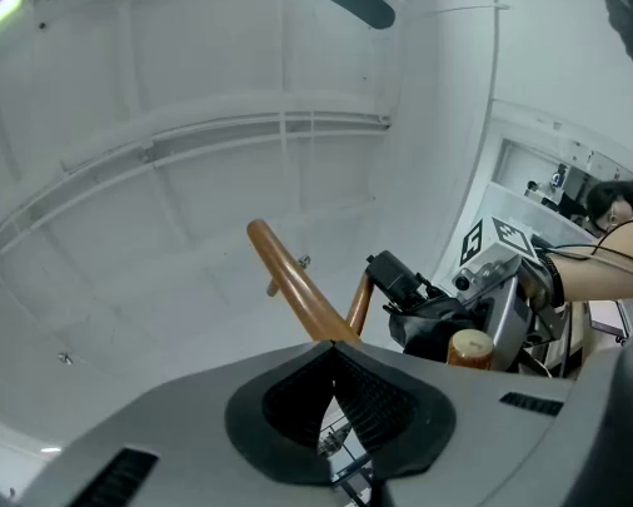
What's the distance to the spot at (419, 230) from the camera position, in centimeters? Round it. 237 centimeters
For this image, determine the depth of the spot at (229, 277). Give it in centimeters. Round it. 248 centimeters
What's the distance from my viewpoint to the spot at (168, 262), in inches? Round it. 76 inches
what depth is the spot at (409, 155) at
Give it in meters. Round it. 2.09 meters
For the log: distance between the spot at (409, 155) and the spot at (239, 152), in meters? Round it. 2.03 meters
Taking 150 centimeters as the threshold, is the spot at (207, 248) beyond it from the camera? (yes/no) Yes
